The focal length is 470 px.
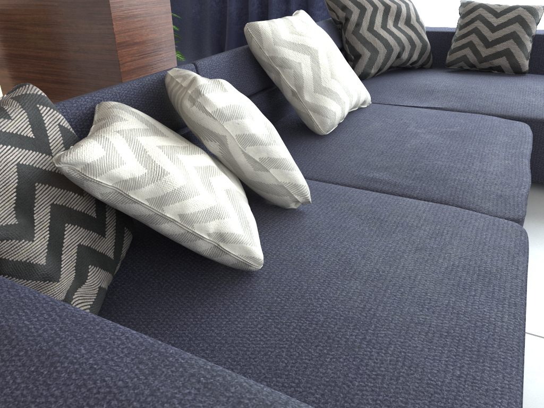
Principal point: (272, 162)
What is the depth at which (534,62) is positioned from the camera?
2455 mm

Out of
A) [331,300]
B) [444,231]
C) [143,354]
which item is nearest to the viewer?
[143,354]

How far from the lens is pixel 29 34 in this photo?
2633 millimetres

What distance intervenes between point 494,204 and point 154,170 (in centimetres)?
86

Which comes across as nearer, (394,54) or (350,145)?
(350,145)

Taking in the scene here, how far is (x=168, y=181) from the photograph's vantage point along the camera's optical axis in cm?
82

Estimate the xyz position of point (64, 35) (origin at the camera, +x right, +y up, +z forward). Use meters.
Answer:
(-1.11, 0.68, 2.50)

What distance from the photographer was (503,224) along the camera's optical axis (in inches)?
43.0

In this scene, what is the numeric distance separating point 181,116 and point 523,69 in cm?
192

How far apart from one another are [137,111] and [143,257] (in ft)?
1.05

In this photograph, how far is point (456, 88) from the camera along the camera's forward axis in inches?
82.3

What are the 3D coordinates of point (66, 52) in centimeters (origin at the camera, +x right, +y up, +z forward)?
(-111, 60, 254)

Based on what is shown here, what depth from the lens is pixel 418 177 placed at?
4.32 ft

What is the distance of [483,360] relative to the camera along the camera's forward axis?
711 mm

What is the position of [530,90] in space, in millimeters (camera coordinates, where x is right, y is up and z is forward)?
(1114, 311, 2023)

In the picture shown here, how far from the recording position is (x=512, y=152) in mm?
1485

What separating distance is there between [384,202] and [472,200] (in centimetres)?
23

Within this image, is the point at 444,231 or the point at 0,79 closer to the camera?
the point at 444,231

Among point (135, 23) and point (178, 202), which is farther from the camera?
point (135, 23)

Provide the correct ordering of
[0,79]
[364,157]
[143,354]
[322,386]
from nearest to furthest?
1. [143,354]
2. [322,386]
3. [364,157]
4. [0,79]

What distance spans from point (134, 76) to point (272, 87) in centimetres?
104

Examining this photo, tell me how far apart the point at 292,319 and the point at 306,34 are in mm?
1167

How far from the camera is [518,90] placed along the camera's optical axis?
2.03 metres
